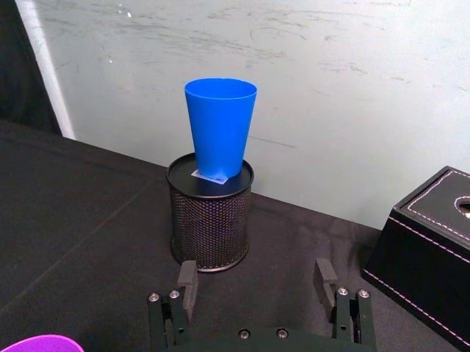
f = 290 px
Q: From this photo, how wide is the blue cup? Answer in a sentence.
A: Measured across, the blue cup comes to 49 millimeters.
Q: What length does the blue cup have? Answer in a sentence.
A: The estimate for the length of the blue cup is 95 millimeters.
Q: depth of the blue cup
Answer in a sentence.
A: The blue cup lies at roughly 223 millimeters from the camera.
